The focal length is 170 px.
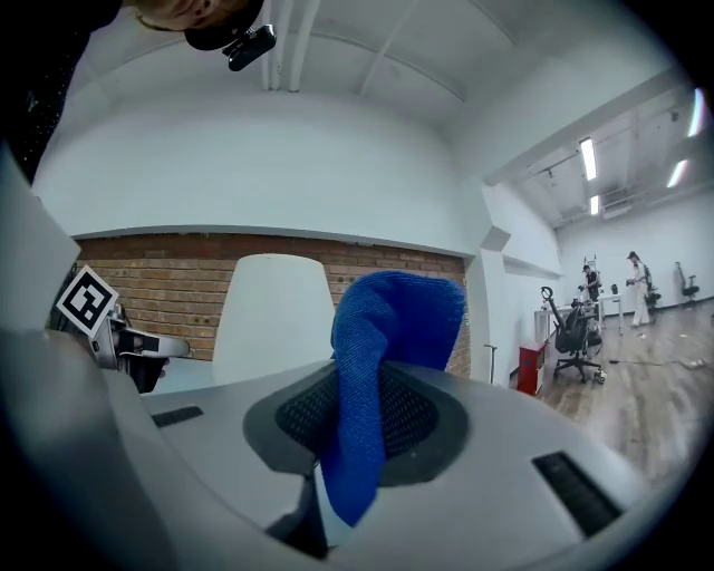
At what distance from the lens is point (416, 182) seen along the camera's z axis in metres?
1.197

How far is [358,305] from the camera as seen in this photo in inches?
4.03

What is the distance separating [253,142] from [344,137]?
24.92 inches

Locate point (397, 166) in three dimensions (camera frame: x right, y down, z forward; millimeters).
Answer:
(296, -886, 1157)

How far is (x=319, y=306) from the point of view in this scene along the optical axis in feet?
0.730

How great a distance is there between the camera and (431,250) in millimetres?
1184

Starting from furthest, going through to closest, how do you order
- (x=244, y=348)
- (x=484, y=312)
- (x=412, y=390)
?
1. (x=484, y=312)
2. (x=244, y=348)
3. (x=412, y=390)

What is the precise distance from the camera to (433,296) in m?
0.099

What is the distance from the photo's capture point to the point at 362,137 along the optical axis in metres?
1.089

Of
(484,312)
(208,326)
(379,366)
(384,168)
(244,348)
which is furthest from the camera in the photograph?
(484,312)

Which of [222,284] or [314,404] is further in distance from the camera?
[222,284]

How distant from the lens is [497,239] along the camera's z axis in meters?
1.248

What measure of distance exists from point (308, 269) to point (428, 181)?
147.8 cm

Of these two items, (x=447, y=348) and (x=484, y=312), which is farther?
(x=484, y=312)

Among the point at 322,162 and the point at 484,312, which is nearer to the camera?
the point at 322,162

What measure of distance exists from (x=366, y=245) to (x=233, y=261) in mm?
797

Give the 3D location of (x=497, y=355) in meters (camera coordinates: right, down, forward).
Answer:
(1.203, 0.661, 1.167)

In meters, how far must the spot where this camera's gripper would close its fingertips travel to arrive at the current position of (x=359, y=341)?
0.020

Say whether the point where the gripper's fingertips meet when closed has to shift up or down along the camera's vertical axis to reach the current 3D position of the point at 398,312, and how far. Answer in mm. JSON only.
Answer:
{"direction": "up", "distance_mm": 32}

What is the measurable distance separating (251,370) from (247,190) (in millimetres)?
951

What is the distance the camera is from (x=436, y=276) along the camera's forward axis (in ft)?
4.171

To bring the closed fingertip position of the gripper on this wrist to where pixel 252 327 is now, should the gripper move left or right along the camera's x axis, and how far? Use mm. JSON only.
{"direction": "left", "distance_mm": 118}

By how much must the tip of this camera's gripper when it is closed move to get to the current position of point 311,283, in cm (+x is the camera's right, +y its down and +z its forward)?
(-5.9, -4.8, 11.9)

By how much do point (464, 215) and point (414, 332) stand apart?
1.692 meters

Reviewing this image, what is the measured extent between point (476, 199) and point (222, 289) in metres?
2.007

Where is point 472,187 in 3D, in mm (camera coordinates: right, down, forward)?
(1058, -867, 1297)

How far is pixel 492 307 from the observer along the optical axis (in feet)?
3.986
